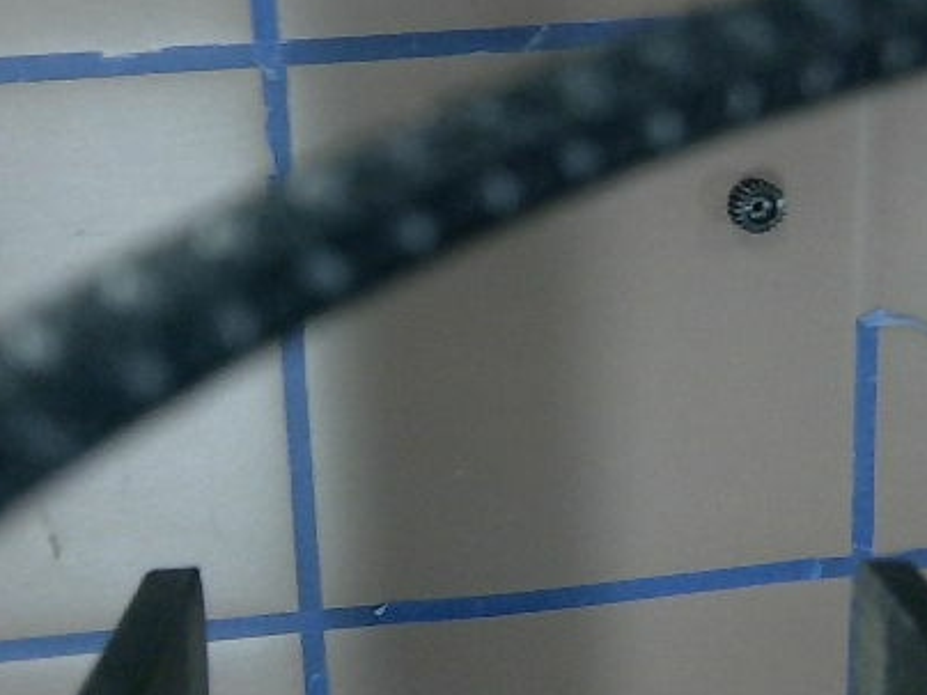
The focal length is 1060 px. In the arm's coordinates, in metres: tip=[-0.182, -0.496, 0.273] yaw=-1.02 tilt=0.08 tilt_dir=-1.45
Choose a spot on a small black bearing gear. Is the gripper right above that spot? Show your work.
Small black bearing gear: pixel (758, 200)
Where the gripper would land: (427, 249)
Error right in the picture ≈ 0.133 m
Error up in the picture ≈ 0.017 m
Picture right, in the arm's axes = (cos(yaw), sin(yaw)) = (cos(-1.02), sin(-1.02)) = (0.523, -0.852)
Picture up, in the arm's axes = (-sin(yaw), cos(yaw)) = (0.852, 0.523)
Move = error right * picture right + error up * picture up = 0.133 * (0.523, -0.852) + 0.017 * (0.852, 0.523) = (0.084, -0.104) m
New position = tip + move = (-0.182, -0.496) + (0.084, -0.104) = (-0.098, -0.600) m
Length of the move = sqrt(0.084^2 + (-0.104)^2) = 0.134 m
Lined up (within 0.02 m)? 0.134 >= 0.02, so no
